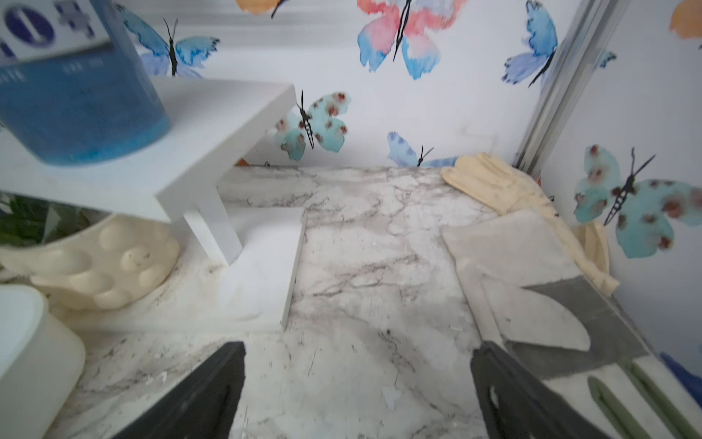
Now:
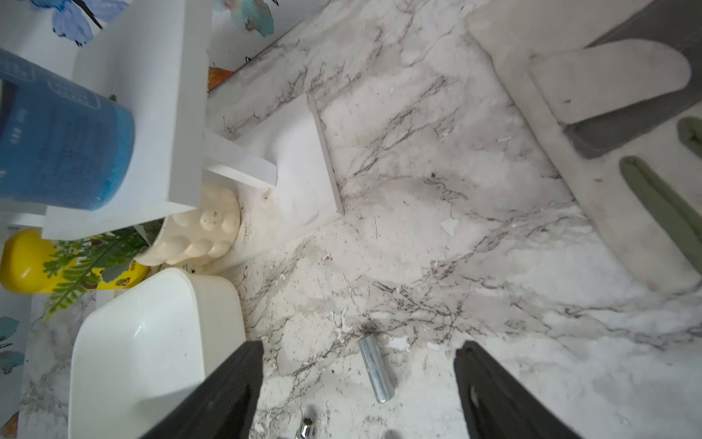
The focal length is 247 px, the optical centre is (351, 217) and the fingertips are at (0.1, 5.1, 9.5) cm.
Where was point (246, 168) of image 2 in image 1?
[217, 231]
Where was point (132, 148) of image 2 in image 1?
[150, 144]
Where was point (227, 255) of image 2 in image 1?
[113, 313]
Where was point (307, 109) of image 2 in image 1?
[298, 220]
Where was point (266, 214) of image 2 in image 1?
[200, 288]
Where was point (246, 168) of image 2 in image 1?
[216, 232]
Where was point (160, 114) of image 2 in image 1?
[201, 137]
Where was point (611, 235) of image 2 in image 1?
out of view
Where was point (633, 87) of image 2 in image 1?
[553, 333]
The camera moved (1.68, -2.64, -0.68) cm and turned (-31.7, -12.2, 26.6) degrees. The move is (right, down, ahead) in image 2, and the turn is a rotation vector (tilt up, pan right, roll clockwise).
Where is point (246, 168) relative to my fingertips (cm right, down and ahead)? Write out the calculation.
In image 1: (217, 231)
Lens distortion: small, but non-square pixels can throw off triangulation
Depth by eye ≈ 24.8 cm
Right of the camera ≈ -10.6 cm
Down from the camera ≈ -4.7 cm
From the fingertips = (right, down, depth) - fingertips = (-10.6, -4.7, 24.8) - (0.1, 5.1, 9.5) = (-10.7, -9.8, 15.3) cm
Would the fingertips close on that exact spot? no
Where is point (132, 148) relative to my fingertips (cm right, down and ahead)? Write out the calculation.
In image 1: (150, 144)
Lens distortion: small
With the camera's turn undone = (150, 144) rotated by (31.7, 12.2, -26.6) degrees = (148, 94)
Parallax in y = 94 - 148 = -54 px
Pixels from centre = 94 - 217 = -123 px
Depth = (focal length × move down - pixels from centre × move ahead) / parallax = (247 × (-2.64) - (-123) × (-0.68)) / (-54) = (-652.08 - 83.64) / (-54) = -735.72 / (-54) = 13.6 cm
Right of the camera ≈ -12.1 cm
Down from the camera ≈ -3.6 cm
From the fingertips = (right, down, depth) - fingertips = (-12.1, -3.6, 13.6) - (0.1, 5.1, 9.5) = (-12.2, -8.7, 4.1) cm
Would the fingertips close on that exact spot? no
